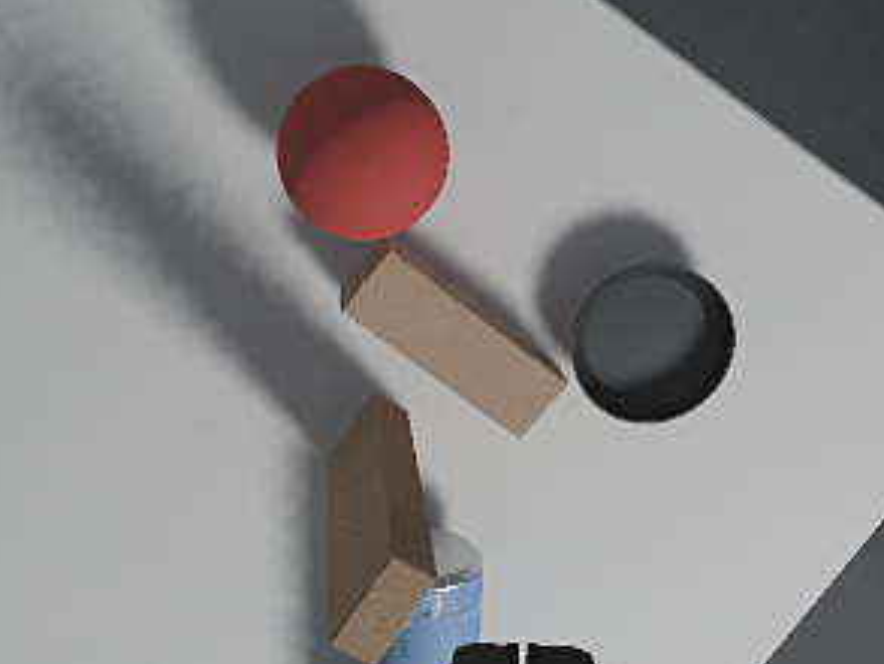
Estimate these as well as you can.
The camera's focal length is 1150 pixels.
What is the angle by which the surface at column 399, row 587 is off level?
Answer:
0°
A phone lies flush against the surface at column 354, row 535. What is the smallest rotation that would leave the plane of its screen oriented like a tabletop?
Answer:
90°
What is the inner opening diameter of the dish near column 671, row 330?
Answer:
0.07 metres
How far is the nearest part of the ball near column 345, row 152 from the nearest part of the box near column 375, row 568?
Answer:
0.08 metres
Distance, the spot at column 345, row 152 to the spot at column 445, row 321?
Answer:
0.09 metres
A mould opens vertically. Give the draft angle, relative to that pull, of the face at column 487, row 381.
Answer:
90°
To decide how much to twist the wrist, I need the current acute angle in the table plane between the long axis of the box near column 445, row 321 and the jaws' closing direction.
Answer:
37°
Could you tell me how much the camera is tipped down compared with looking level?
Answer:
71°
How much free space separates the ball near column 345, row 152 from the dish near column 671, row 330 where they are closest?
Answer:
0.08 metres
